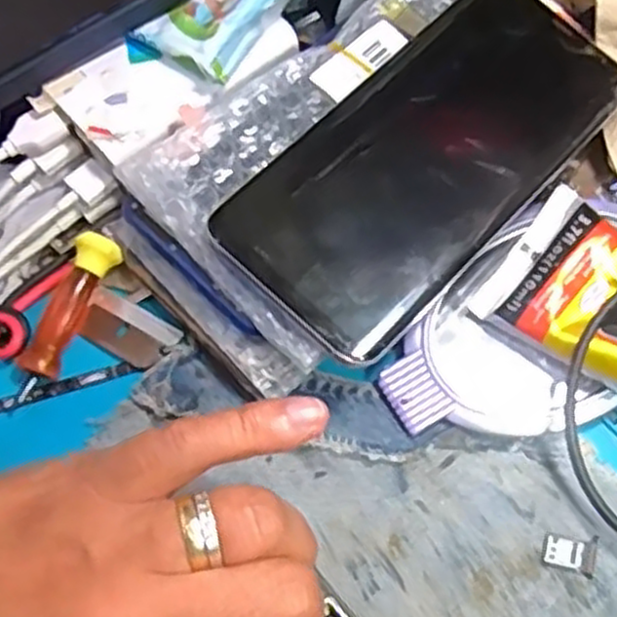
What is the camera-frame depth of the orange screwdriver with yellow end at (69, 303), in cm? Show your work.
Edge pixels: (104, 235), (24, 395)
Real span across the view ≈ 6.4 cm
Span in pixels = √((104 - 24)² + (395 - 235)²) = 179 px
Focal length ≈ 770 px
Depth = focal length × real span / span in pixels = 770 × 6.4 / 179 = 27.5 cm
